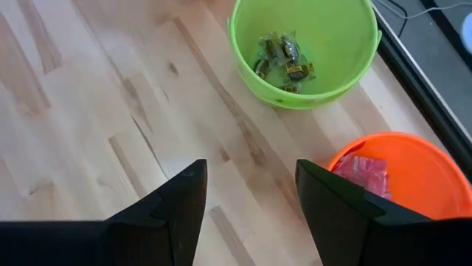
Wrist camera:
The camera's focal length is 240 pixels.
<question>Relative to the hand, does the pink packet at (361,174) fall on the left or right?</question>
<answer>The pink packet at (361,174)? right.</answer>
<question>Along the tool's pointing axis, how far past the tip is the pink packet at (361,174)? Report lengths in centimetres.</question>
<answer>16.8 centimetres forward.</answer>
